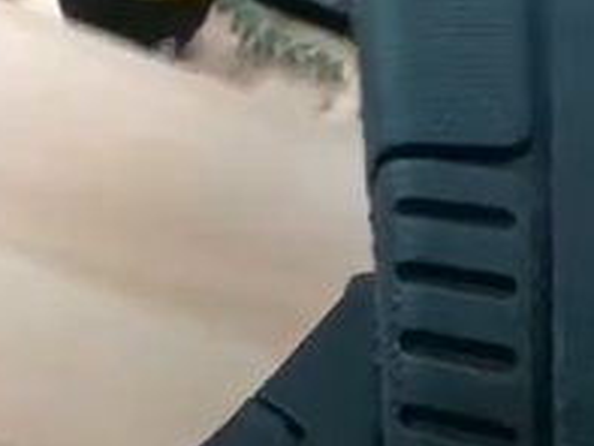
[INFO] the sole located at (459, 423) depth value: 68 mm
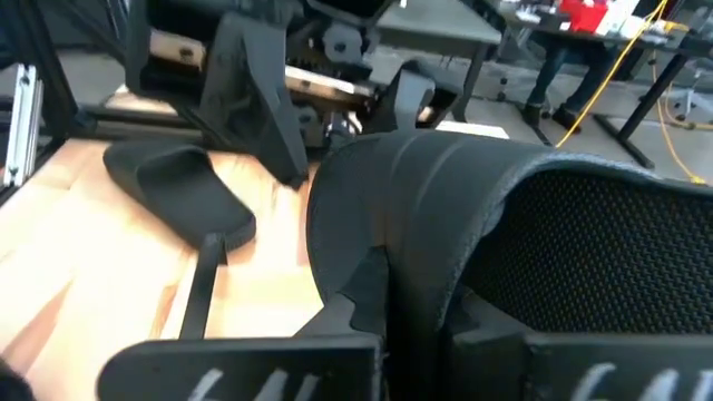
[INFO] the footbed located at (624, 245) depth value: 100 mm
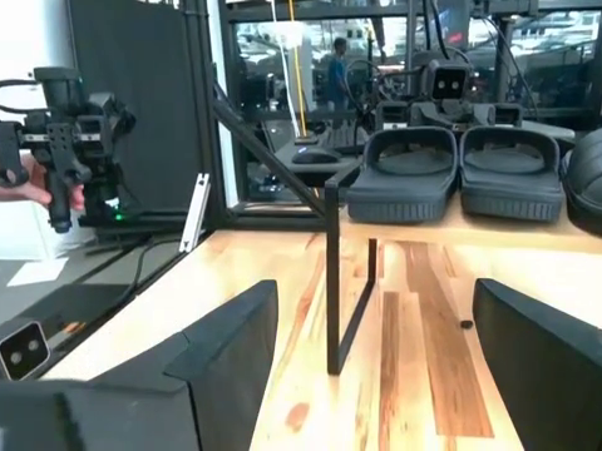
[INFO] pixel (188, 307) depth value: 511 mm
